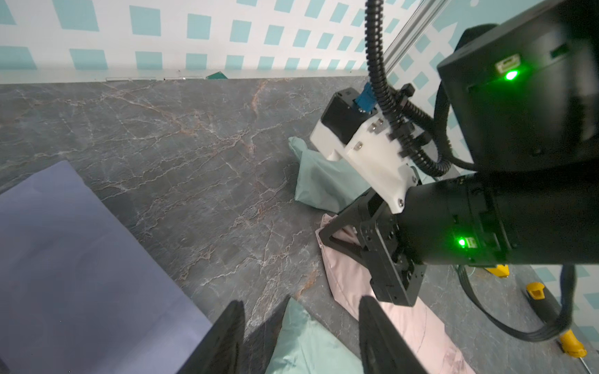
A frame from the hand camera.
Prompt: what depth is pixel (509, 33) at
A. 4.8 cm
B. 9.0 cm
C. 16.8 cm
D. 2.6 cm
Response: B. 9.0 cm

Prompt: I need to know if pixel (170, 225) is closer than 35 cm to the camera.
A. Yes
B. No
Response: A. Yes

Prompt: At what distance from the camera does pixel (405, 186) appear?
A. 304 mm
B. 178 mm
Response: B. 178 mm

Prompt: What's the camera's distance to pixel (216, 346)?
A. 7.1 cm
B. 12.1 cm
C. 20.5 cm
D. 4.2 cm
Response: A. 7.1 cm

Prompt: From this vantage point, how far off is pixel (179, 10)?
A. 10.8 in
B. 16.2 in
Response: A. 10.8 in

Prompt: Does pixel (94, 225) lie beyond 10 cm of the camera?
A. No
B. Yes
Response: B. Yes

